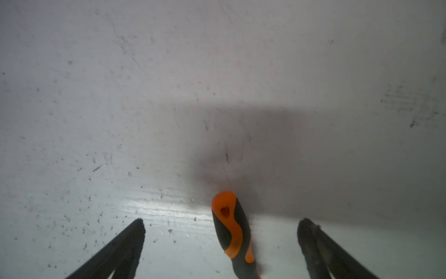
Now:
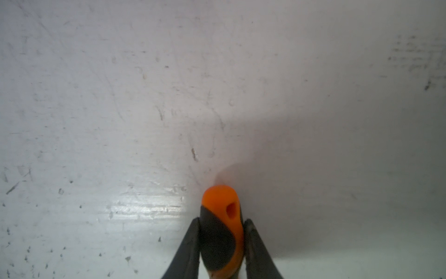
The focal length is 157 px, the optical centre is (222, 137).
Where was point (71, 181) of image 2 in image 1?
[137, 168]
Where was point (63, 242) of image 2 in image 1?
[125, 211]
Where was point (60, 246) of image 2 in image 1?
[123, 214]
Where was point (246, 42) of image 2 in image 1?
[272, 81]
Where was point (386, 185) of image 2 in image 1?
[376, 198]
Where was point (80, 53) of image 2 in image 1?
[156, 80]
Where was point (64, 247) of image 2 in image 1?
[126, 216]
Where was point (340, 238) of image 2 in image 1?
[336, 237]
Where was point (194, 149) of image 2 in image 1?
[227, 154]
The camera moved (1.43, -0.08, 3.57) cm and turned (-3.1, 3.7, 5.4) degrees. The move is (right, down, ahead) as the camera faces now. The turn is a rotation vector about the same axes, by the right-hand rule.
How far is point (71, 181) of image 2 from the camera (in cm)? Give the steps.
Match in image 1: (137, 168)
Lens distortion: small
Corrected for the turn = (137, 168) rotated by (3.1, -3.7, -5.4) degrees = (127, 169)
Shift in x = 127 - 71 = 56 px
Pixels from centre = 127 - 222 = -95 px
Depth = (focal length · move right - pixels from centre · move ahead) / shift = (157 · 1.43 - (-95) · 3.57) / 56 = (224.51 - (-339.15)) / 56 = 563.66 / 56 = 10.1 cm
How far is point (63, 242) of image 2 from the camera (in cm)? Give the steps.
Match in image 1: (125, 211)
Lens distortion: small, but non-square pixels can throw off triangulation
Estimated depth ≈ 10.1 cm
